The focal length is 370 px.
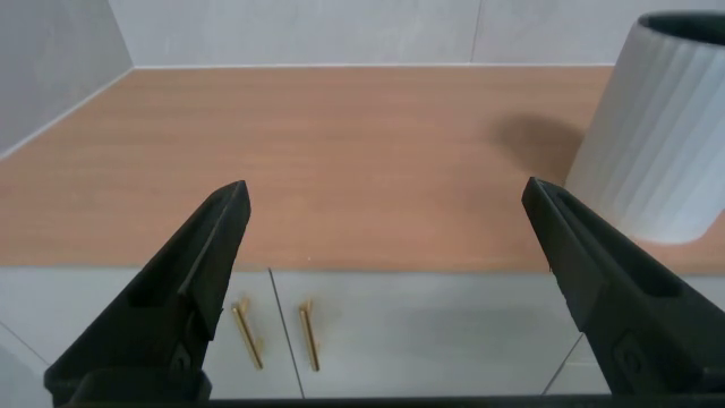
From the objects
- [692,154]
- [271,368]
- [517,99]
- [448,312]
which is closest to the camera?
[692,154]

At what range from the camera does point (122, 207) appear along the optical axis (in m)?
0.447

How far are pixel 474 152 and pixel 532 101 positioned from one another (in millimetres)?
249

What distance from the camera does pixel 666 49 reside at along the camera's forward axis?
30.7 cm

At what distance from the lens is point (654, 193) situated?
35.7cm

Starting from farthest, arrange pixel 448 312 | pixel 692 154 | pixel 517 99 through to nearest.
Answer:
1. pixel 517 99
2. pixel 448 312
3. pixel 692 154

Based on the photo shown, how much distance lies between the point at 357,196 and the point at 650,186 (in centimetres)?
30.8

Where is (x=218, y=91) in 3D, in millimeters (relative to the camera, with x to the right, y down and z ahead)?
(-287, -235, 733)

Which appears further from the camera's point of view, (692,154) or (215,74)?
(215,74)

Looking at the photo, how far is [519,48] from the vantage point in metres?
0.816

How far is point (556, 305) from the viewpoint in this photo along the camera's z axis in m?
0.433

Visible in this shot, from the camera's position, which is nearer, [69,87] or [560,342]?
[560,342]

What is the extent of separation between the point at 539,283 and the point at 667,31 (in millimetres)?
281

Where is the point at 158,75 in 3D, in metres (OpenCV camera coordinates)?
(-0.453, -0.297, 0.809)

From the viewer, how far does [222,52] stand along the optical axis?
828mm

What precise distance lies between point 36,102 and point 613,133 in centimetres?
85.7

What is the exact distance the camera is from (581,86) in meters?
0.749

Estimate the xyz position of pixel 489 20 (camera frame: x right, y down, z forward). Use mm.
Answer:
(278, -403, 780)

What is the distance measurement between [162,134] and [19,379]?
45.1 centimetres

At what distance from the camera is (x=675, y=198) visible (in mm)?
351

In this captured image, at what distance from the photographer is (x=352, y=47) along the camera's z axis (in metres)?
0.821

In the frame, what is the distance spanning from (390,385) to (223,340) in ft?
0.933

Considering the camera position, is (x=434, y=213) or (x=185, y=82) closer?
(x=434, y=213)
